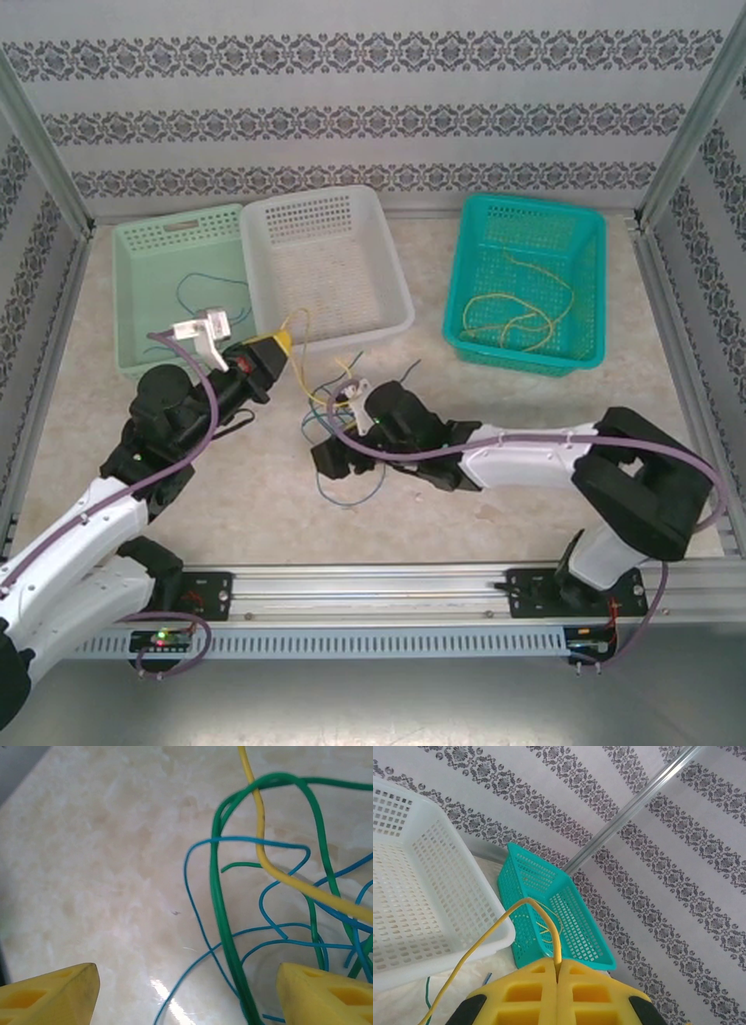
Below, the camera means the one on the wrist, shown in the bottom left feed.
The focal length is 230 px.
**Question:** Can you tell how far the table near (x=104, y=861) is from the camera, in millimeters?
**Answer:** 244 millimeters

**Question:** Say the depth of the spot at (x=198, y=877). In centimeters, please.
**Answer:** 18.8 centimeters

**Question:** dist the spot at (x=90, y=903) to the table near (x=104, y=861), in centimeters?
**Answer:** 4.7 centimeters

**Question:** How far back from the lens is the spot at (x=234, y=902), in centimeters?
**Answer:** 16.8 centimeters

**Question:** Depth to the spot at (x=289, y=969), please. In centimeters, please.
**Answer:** 8.3 centimeters

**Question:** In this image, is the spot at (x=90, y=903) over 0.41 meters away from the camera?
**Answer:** Nope

